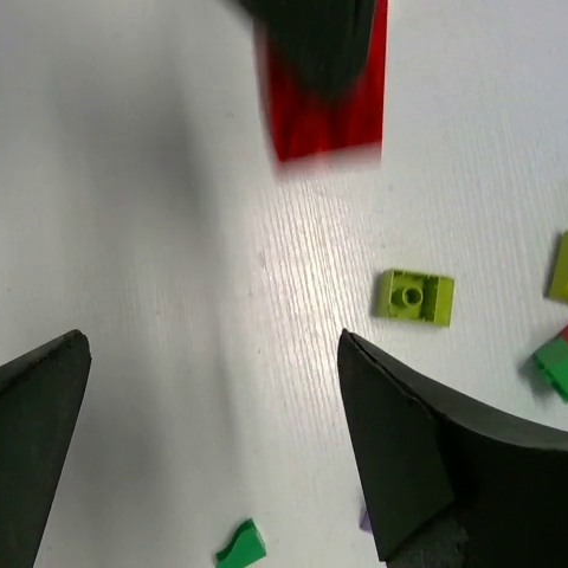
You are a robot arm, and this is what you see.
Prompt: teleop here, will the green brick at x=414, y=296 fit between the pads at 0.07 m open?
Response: Yes

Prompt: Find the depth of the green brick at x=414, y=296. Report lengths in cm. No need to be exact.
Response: About 30 cm

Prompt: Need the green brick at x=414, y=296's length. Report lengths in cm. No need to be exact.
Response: About 5 cm

